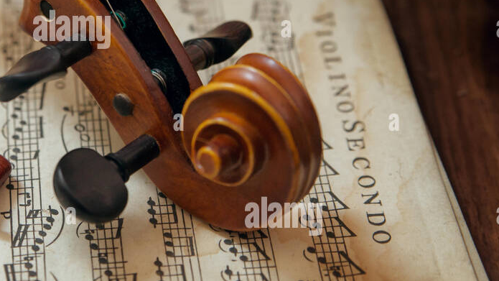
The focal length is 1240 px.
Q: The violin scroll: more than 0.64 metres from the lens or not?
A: No.
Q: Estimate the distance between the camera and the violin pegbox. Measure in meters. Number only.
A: 0.349
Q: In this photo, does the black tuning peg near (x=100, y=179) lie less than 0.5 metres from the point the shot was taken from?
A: Yes.
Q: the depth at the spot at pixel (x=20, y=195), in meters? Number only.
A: 0.379
